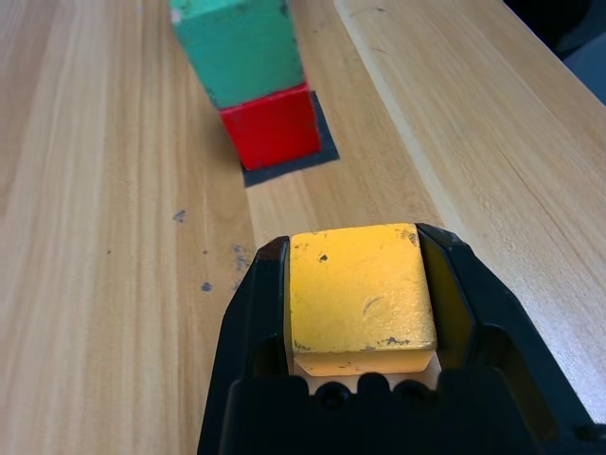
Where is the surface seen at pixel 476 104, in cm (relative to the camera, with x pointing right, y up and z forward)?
(8.8, 6.4, 19.0)

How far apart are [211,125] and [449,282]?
0.558ft

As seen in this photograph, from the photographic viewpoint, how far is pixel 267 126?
17.2 centimetres

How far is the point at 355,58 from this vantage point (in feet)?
0.74

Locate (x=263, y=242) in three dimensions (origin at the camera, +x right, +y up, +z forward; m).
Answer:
(-0.018, -0.006, 0.173)

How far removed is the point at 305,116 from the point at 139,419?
0.14m

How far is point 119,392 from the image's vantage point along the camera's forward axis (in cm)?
14.8

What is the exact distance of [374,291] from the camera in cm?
10.8

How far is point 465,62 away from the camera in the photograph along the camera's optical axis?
20.7 centimetres

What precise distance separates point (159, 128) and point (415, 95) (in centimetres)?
14.9

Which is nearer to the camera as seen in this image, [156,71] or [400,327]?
[400,327]

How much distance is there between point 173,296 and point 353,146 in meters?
0.11

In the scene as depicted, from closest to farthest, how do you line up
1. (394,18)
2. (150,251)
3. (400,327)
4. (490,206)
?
(400,327) → (490,206) → (150,251) → (394,18)

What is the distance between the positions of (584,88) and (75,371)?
26.8 centimetres

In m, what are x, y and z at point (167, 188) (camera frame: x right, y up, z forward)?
(-0.073, 0.022, 0.199)

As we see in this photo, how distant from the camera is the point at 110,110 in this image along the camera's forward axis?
241 millimetres

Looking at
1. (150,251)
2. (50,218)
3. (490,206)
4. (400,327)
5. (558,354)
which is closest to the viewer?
(400,327)

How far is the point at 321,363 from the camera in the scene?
0.368 feet

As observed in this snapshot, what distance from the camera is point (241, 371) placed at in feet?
0.24

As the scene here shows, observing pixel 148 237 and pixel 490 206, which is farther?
pixel 148 237

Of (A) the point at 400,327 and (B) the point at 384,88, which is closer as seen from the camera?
(A) the point at 400,327

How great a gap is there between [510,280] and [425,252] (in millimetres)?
53

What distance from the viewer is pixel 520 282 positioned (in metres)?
0.14
